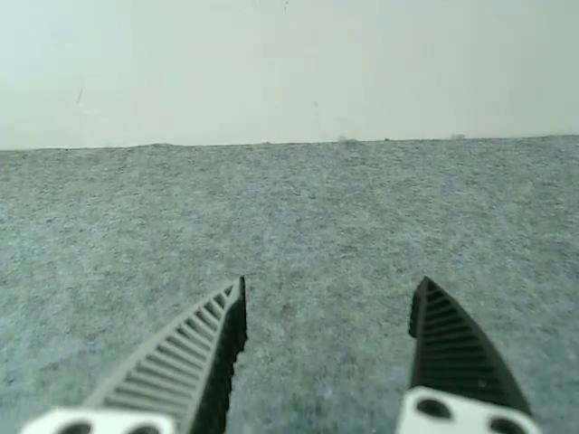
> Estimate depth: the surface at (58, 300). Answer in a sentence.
The surface at (58, 300) appears at a camera distance of 10 inches.
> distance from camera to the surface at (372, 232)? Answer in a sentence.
The camera sees the surface at (372, 232) at a depth of 12 inches.
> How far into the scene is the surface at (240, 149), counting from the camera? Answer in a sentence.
The camera is separated from the surface at (240, 149) by 16 inches.
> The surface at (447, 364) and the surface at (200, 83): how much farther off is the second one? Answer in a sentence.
Relative to the camera, the surface at (200, 83) is deeper than the surface at (447, 364) by 12 inches.
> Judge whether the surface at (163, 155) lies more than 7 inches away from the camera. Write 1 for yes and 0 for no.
1
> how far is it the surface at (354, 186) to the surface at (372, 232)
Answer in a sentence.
The segment joining the surface at (354, 186) and the surface at (372, 232) has a length of 3 inches.
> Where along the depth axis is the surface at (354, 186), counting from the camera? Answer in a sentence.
From the lens, the surface at (354, 186) is about 14 inches away.
